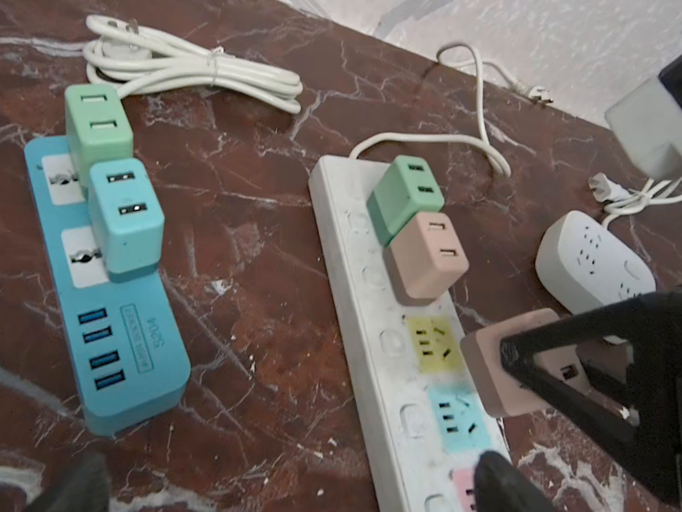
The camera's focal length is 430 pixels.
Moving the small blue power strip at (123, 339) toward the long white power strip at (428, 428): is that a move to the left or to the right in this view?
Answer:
right
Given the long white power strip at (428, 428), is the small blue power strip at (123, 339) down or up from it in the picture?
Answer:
up
